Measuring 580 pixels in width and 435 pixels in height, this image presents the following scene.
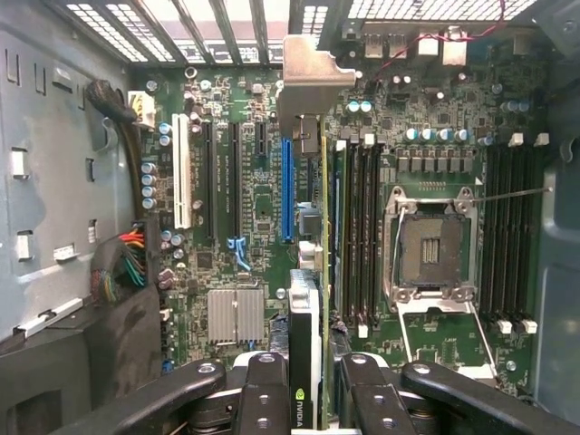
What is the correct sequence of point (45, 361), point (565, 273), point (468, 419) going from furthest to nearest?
1. point (565, 273)
2. point (45, 361)
3. point (468, 419)

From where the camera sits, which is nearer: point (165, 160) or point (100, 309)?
point (100, 309)

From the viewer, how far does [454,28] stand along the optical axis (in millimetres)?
246

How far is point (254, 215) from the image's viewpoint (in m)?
0.286

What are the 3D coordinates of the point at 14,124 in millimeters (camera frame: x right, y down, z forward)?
(-125, -44, 160)

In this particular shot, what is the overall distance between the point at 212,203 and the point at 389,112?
15.6cm

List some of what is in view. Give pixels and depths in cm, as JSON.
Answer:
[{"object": "processor socket", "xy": [430, 241], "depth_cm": 28.8}, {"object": "graphics card", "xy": [305, 318], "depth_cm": 12.5}, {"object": "motherboard", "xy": [227, 127], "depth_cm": 27.9}]

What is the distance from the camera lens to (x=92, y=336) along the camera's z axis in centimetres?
18.0

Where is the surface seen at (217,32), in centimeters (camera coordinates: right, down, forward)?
(-4.4, -11.6, 21.6)

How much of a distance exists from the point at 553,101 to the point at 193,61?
0.913 ft

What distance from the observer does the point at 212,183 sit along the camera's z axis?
0.281 metres

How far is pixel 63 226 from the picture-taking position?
19.6 centimetres

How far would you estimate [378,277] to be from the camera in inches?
11.39

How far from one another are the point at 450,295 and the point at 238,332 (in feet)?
0.573

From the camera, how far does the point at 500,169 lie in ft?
0.927

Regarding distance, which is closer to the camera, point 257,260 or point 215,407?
point 215,407

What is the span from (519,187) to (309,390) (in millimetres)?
256

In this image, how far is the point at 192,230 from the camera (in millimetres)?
285
